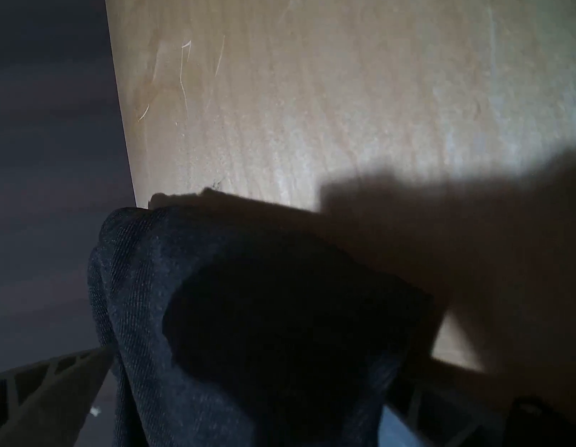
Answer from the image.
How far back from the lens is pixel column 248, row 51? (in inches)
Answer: 5.0
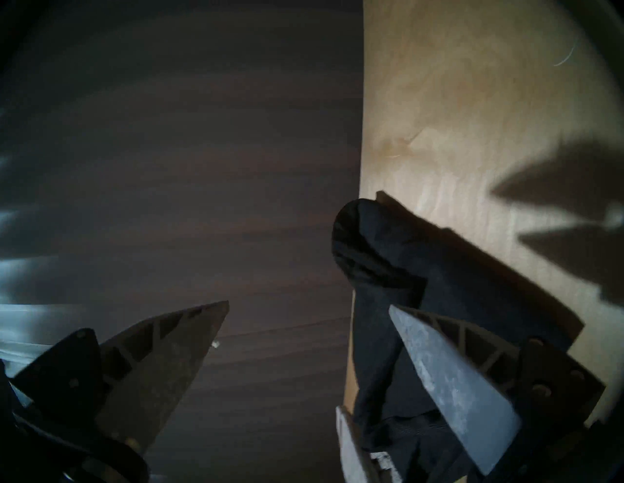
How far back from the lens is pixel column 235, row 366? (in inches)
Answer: 42.6
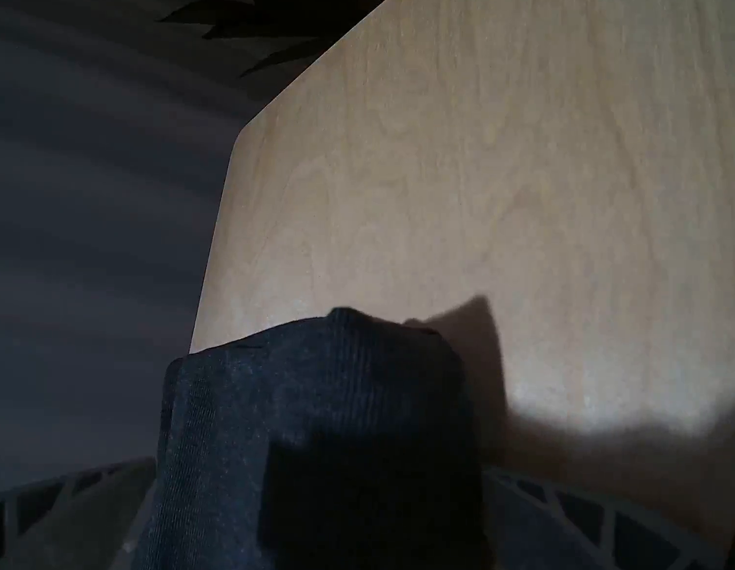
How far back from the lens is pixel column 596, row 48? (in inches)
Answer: 5.0
